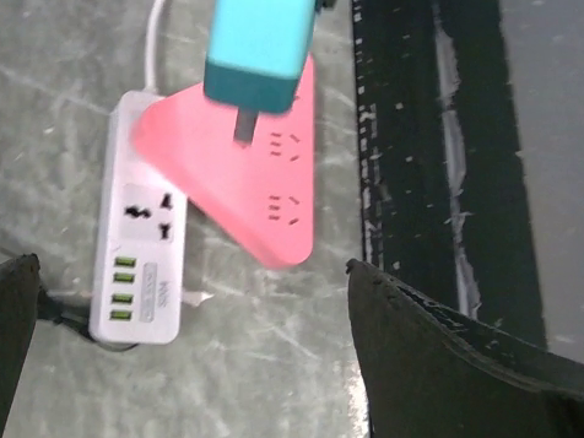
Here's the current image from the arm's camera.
Q1. How far into the scene is pixel (118,252), counting from the camera? Use a full sentence.
A1. The picture puts pixel (118,252) at a depth of 12 inches.

Q2. Figure out whether pixel (92,384) or pixel (582,303) is nearer the camera. Use a full sentence.
A2. Out of pixel (582,303) and pixel (92,384), closest to the camera is pixel (92,384).

Q3. Is pixel (268,352) or pixel (403,377) the nearer one? Use a full sentence.
A3. Of pixel (268,352) and pixel (403,377), the lower depth value goes to pixel (403,377).

Q4. Say which is more distant from the camera: pixel (523,377) or pixel (63,396). Use a full sentence.
A4. Given pixel (523,377) and pixel (63,396), the farther one from the lens is pixel (63,396).

Q5. how far away is pixel (63,396) from pixel (118,252)
Use a full sentence.
A5. Measured in 3D, the distance from pixel (118,252) to pixel (63,396) is 4 inches.

Q6. Report the point-to-point distance between pixel (268,352) and pixel (582,303). Use a full sentence.
A6. Pixel (268,352) and pixel (582,303) are 8 inches apart.

